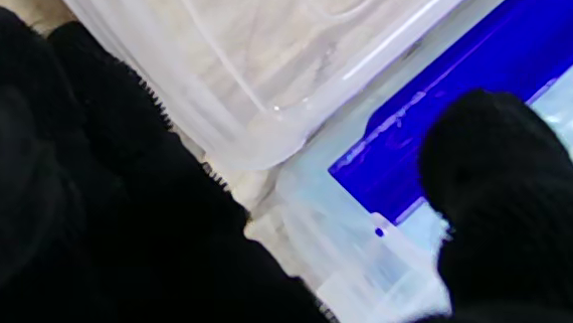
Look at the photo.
<question>Of the two, the clip located at (522,51) and point (256,71), which is closest to the camera? Tell me briefly.</question>
<answer>Point (256,71), by the look of it.</answer>
<question>Let me know how far beyond point (25,256) point (151,55) sits along the viewing direction. Answer in a sentence.</question>
<answer>Depth difference is 0.068m.</answer>
<question>I'd like the distance from the camera to point (24,200). Tell me briefly.</question>
<answer>0.066m from the camera.</answer>
<question>Please report the distance between the lens and point (186,50). Tell me briefly.</question>
<answer>About 0.144m from the camera.</answer>
<question>How far is point (334,259) from me, looking through this camera? Answer in a sentence.</question>
<answer>It's 0.224m away.</answer>
<question>How far apart, point to point, are point (151,55) and the clip located at (522,51)? Answer in a sentence.</question>
<answer>My estimate is 0.138m.</answer>
<question>What's the range from the camera to point (371,264)? Answer in a sentence.</question>
<answer>That's 0.209m.</answer>
